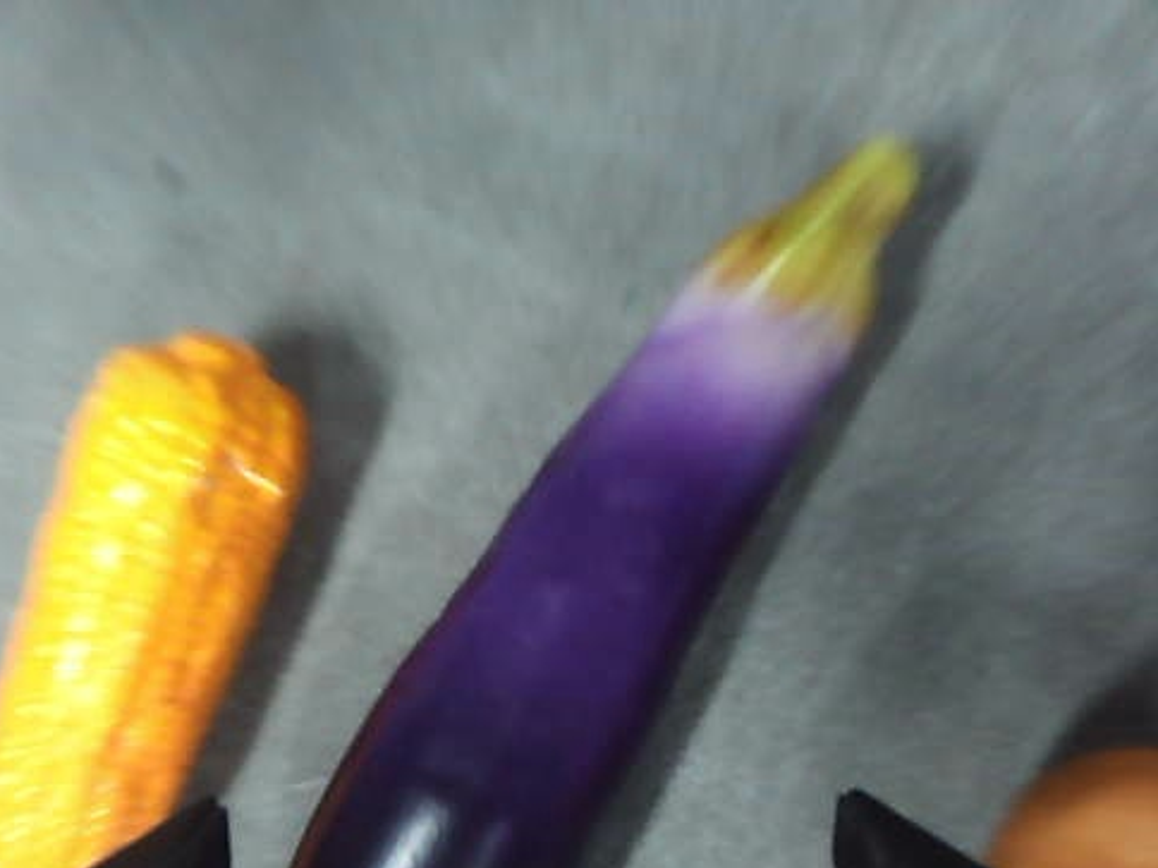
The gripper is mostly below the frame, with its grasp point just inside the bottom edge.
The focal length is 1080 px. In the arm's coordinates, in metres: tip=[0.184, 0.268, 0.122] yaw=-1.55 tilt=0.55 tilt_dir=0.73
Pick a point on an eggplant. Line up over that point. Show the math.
Eggplant: pixel (573, 644)
Where the gripper would land: (715, 737)
Gap right in the image: about -0.017 m
Gap up in the image: about 0.019 m
Image right, in the arm's axes = (cos(yaw), sin(yaw)) = (cos(-1.55), sin(-1.55)) = (0.021, -1.000)
Image up, in the arm's axes = (-sin(yaw), cos(yaw)) = (1.000, 0.021)
Move = gap right * image right + gap up * image up = -0.017 * (0.021, -1.000) + 0.019 * (1.000, 0.021) = (0.019, 0.017) m
New position = tip + move = (0.184, 0.268) + (0.019, 0.017) = (0.203, 0.285) m
Length of the move = sqrt(0.019^2 + 0.017^2) = 0.025 m
Lined up already (within 0.02 m)? 0.025 >= 0.02, so no
